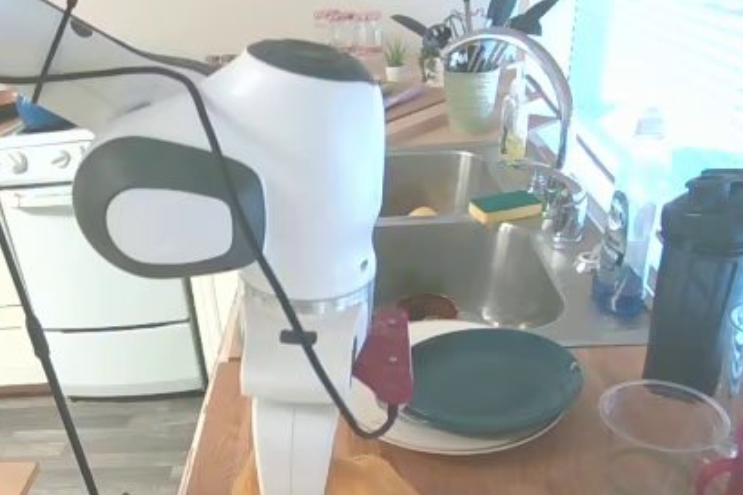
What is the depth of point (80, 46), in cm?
45.2
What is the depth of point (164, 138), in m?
0.373
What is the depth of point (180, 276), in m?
0.408
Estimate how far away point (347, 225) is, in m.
0.394
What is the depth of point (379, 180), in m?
0.396
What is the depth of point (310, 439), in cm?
41.1
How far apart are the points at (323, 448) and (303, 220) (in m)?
0.131
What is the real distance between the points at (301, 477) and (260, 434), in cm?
3.7
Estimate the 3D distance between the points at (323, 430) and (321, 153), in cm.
15.4
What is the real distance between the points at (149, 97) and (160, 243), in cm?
9.9
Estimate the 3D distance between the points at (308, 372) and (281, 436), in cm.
4.2
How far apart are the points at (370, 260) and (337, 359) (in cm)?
6.7
